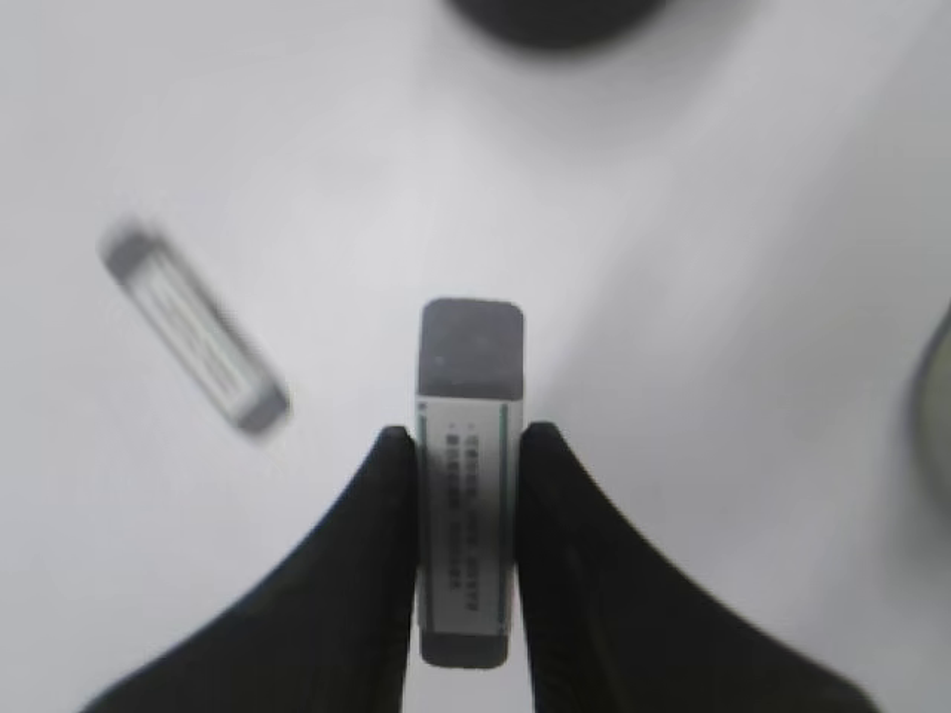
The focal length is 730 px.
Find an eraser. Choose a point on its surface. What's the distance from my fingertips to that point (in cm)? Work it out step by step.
Where the fingertips would meet: at (471, 482), depth ≈ 12.1 cm
Eraser: at (468, 444), depth ≈ 10.4 cm
Ahead = object depth − fingertip depth = 10.4 − 12.1 = -1.7 cm
Right of the fingertips ≈ 0.0 cm
Down from the fingertips ≈ -0.9 cm
Straight-line distance = √(ahead² + right² + down²) = √((-1.7)² + 0.0² + (-0.9)²) = 1.9 cm
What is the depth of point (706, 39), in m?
0.18
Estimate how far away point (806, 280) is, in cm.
19.2
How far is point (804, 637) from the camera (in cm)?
20.6
